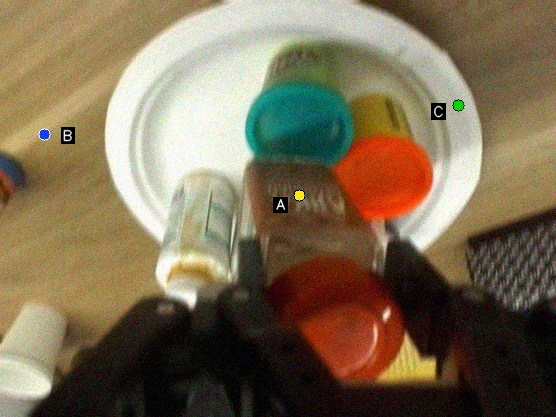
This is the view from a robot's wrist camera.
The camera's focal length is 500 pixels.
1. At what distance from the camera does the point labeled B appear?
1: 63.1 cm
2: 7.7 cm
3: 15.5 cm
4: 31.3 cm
4
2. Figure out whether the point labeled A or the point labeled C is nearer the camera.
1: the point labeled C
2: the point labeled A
2
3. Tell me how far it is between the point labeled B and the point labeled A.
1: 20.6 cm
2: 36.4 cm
1
